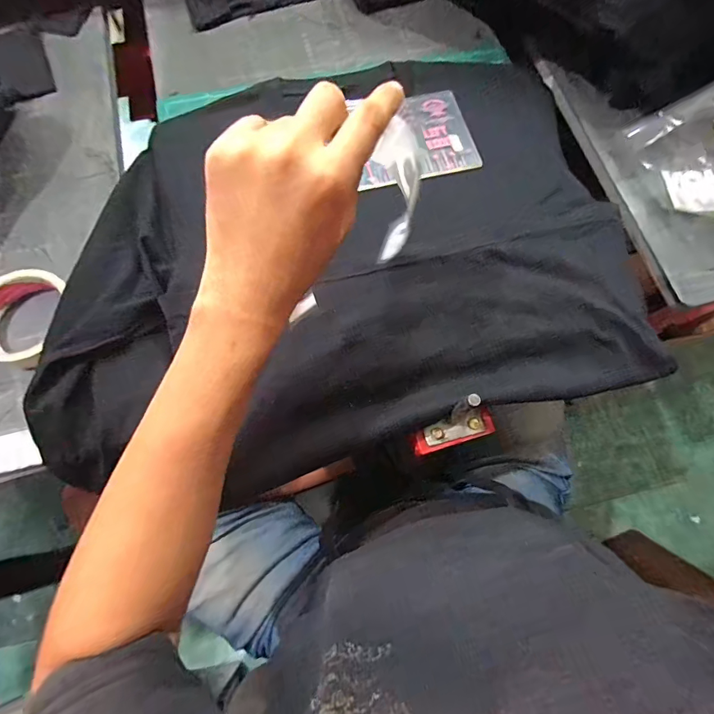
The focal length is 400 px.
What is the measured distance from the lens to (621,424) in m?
1.280

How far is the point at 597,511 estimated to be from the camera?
3.904 ft

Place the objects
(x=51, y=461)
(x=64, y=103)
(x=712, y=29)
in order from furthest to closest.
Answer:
1. (x=64, y=103)
2. (x=712, y=29)
3. (x=51, y=461)

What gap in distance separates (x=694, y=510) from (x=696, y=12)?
133.1cm

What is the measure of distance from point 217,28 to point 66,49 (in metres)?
0.191

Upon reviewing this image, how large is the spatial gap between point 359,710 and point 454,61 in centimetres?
65.9

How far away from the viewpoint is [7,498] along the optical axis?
18.23 inches

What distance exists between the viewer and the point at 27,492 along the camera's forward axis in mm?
489

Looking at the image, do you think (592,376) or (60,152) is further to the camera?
(60,152)

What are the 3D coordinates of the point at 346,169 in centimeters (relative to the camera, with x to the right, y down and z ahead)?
(-0.5, -10.1, 21.2)

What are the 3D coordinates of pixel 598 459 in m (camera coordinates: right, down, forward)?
(0.765, 0.321, 1.233)

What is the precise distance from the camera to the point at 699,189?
44.5 cm

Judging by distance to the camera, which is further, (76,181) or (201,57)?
(201,57)

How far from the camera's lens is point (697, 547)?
114.4cm

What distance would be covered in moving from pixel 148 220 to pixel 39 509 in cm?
37.7

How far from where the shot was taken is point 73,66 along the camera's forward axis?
50.4cm

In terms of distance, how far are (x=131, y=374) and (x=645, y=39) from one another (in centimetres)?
65.3

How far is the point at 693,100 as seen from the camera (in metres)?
0.452

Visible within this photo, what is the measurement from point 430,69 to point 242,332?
0.472 meters

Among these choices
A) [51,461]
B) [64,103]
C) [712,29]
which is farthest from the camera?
[64,103]

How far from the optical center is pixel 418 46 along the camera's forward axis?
0.510 m

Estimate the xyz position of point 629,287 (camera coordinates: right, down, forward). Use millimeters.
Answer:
(295, -75, 417)

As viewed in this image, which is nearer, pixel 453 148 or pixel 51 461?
pixel 51 461
